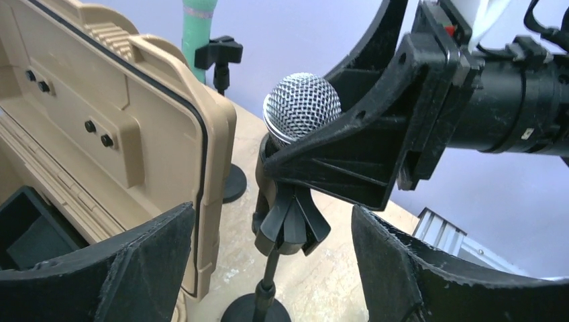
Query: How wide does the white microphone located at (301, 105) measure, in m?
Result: 0.045
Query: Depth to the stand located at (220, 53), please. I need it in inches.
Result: 15.8
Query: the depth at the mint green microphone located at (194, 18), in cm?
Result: 34.6
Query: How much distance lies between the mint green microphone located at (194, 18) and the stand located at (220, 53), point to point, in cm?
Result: 6.2
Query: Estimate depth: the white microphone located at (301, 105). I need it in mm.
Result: 169
